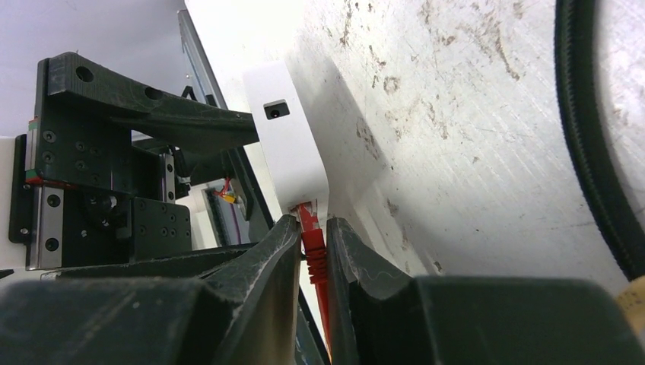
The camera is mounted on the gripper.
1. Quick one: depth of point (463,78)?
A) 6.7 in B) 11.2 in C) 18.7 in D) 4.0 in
D
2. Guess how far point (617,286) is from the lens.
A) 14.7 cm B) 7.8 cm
B
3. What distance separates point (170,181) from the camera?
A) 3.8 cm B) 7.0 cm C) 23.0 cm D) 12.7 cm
C
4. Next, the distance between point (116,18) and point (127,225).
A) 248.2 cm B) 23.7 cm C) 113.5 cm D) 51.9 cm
D
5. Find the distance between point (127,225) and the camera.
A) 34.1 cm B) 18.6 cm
B
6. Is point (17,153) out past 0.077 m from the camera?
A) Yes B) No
A
